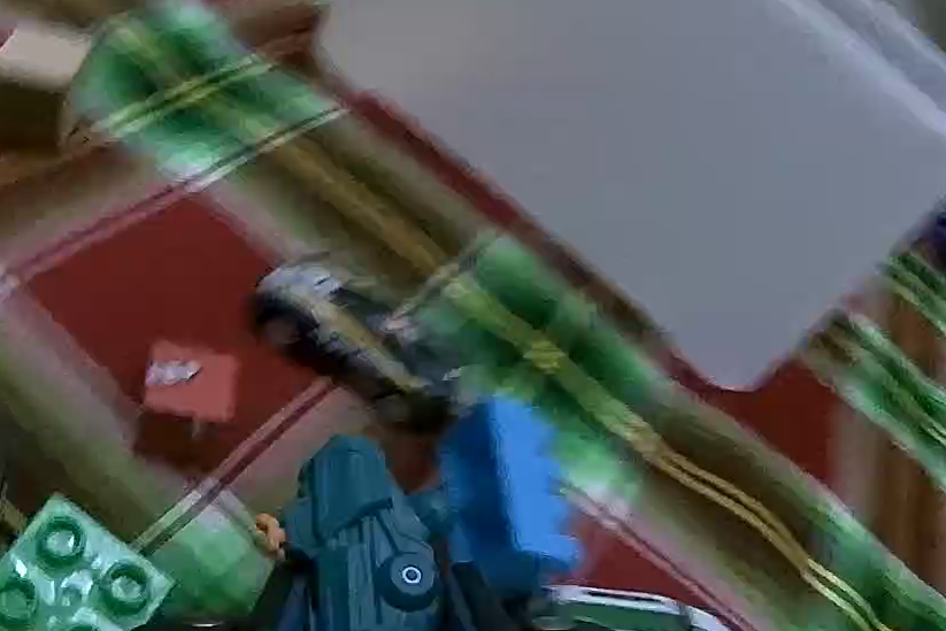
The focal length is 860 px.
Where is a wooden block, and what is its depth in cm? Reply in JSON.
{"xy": [30, 76], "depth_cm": 24.1}
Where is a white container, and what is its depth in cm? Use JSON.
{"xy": [694, 98], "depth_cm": 25.8}
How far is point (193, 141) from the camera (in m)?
0.28
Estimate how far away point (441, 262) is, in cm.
28.6
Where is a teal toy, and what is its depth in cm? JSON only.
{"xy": [69, 585], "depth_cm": 15.2}
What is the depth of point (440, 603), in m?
0.12
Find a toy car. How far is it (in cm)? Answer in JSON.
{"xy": [312, 310], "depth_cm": 23.0}
